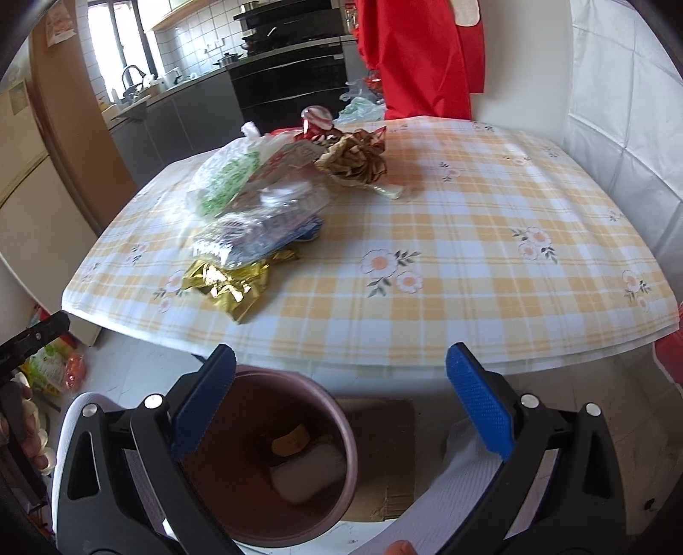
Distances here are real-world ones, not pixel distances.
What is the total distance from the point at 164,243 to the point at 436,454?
0.705m

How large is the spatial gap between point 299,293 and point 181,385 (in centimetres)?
19.4

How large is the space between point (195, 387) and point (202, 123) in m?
2.363

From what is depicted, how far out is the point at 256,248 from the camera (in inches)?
9.69

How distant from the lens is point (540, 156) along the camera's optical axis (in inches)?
15.77

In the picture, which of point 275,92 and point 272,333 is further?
point 275,92

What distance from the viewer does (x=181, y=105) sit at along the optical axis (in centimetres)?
139.7

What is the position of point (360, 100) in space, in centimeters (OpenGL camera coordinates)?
(9.3, 89.8, -115.7)

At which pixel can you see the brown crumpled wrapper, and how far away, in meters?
[357, 159], 0.328 meters

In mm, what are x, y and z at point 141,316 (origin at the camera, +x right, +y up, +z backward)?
(-273, -58, -277)

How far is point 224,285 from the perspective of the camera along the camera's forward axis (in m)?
0.263

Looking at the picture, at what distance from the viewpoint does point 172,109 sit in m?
1.319

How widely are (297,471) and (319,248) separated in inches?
16.71

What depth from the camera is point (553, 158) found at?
397 mm

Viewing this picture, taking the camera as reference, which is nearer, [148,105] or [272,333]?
[272,333]

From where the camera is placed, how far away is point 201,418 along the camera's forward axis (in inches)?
2.81

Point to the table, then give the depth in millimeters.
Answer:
(469, 264), 255 millimeters

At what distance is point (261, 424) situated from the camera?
412mm

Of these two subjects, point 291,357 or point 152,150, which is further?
point 152,150
